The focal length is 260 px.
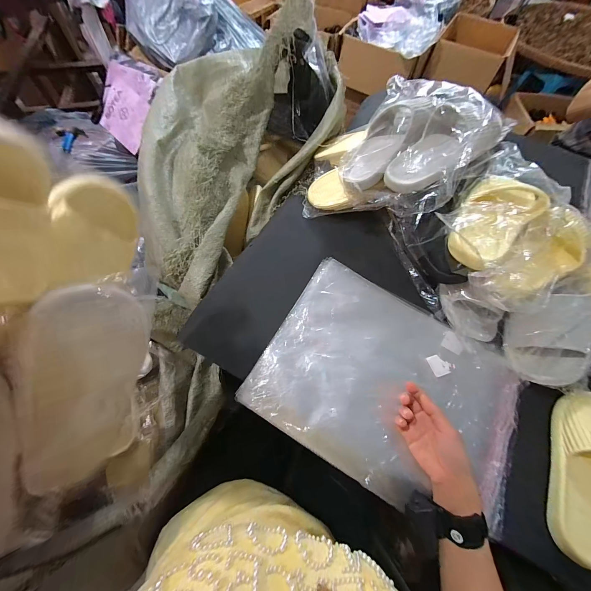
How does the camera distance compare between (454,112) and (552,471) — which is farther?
(454,112)

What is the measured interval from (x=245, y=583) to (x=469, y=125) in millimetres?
673

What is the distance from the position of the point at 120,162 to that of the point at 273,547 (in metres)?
1.384

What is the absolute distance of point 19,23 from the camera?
1537mm

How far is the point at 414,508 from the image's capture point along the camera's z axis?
1.100 feet

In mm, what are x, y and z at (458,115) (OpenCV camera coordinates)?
(291, -321, 457)

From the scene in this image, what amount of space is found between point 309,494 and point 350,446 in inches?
11.97

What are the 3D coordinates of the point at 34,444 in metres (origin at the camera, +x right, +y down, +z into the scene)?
(-0.277, 0.159, 0.272)

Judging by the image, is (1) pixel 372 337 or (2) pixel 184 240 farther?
(2) pixel 184 240

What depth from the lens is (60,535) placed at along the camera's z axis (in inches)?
12.93

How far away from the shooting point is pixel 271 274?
1.971ft

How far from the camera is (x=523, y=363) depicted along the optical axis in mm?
427

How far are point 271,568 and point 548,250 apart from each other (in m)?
0.563

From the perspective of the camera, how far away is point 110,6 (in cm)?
118.9

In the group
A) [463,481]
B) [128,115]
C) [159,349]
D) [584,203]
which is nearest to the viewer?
[463,481]

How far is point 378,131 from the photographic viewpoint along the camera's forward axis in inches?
20.91

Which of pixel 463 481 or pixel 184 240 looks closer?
pixel 463 481

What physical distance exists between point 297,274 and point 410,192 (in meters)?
0.291

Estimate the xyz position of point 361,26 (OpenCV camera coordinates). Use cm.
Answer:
(41.6, -169.3, 161.0)

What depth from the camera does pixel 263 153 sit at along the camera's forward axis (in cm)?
74.0

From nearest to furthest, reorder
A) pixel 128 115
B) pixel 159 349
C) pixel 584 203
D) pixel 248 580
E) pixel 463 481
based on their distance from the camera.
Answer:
pixel 248 580 → pixel 463 481 → pixel 159 349 → pixel 584 203 → pixel 128 115

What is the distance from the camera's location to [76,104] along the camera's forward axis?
1.713 meters

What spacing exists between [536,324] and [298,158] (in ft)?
1.890
